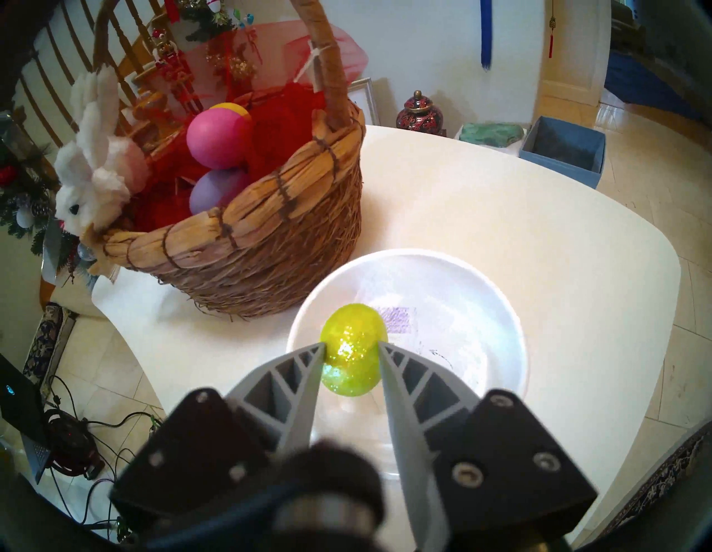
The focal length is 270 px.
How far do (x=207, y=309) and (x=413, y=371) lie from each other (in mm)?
245

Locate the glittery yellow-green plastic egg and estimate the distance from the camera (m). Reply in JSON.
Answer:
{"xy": [353, 349], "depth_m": 0.121}

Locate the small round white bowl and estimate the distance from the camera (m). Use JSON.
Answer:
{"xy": [496, 304], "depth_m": 0.157}

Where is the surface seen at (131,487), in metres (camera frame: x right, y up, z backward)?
(-0.046, -0.045, -0.042)

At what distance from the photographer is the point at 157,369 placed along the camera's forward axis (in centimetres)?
24.2

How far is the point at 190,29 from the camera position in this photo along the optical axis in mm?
812

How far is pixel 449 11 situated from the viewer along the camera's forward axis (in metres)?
0.91

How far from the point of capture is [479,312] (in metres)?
0.18

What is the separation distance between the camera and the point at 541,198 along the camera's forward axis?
25.9 centimetres

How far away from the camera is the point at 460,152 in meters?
0.33

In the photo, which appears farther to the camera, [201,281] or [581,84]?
[581,84]

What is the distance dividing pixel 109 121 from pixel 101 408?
161.0cm

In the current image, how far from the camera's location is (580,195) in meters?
0.25

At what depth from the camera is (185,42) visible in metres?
0.84

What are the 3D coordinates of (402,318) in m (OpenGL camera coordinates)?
(0.039, -0.034, -0.201)

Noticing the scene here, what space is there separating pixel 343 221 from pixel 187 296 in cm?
20.3

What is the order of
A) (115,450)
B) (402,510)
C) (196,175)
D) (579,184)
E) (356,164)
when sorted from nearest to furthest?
1. (402,510)
2. (356,164)
3. (196,175)
4. (579,184)
5. (115,450)

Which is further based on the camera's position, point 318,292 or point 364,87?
point 364,87

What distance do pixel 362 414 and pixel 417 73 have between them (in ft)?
4.90
